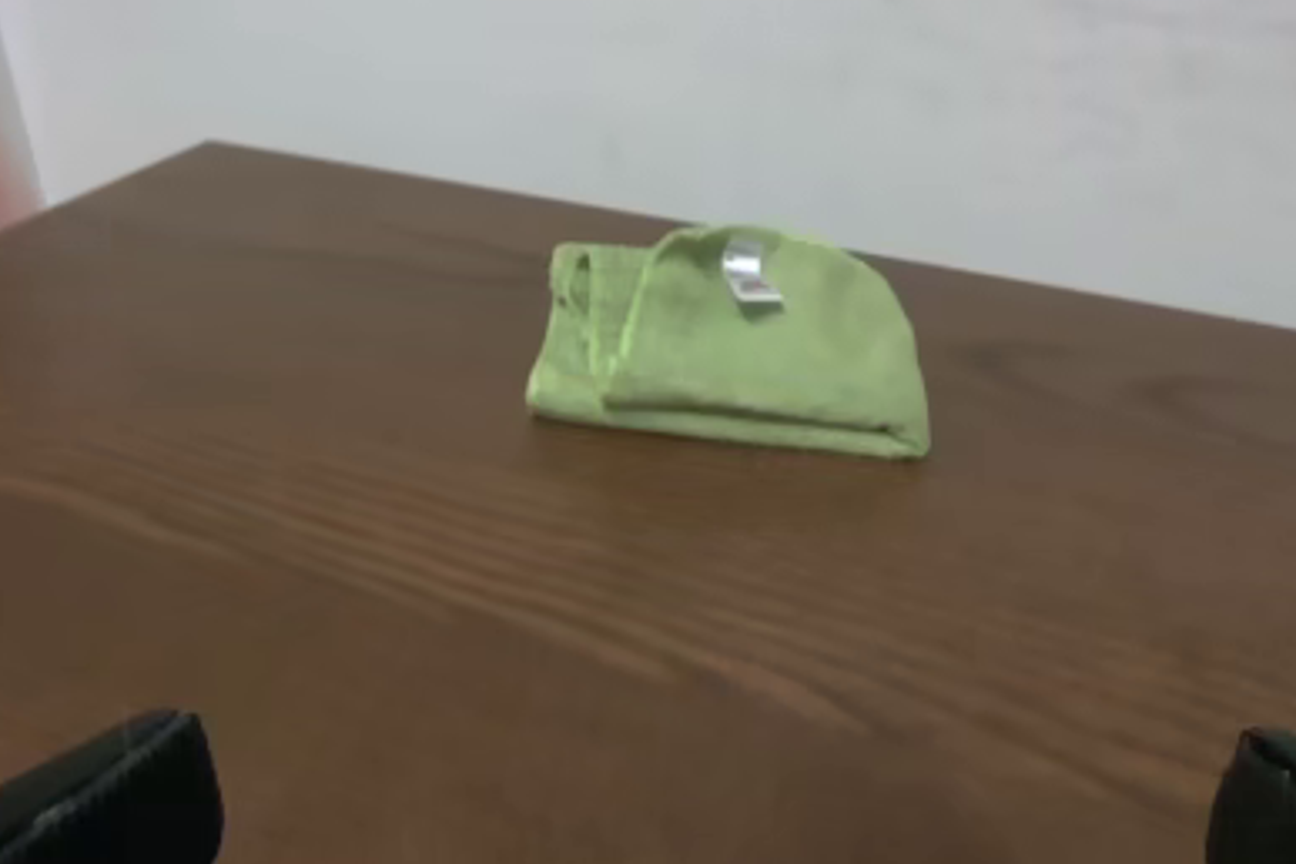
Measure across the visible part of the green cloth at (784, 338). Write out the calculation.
Actual span ≈ 15.7 cm
Opposite edges: (552, 313), (915, 353)
Span in pixels = √((915 - 552)² + (353 - 313)²) = 365 px
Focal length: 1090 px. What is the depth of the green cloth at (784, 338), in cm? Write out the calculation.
Depth = focal length · actual span / span in pixels = 1090 · 15.7 / 365 = 46.9 cm
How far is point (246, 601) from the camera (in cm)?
35.7
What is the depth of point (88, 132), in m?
0.80
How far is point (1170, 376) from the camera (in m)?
0.52
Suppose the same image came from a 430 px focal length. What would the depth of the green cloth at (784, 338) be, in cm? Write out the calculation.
Depth = focal length · actual span / span in pixels = 430 · 15.7 / 365 = 18.5 cm
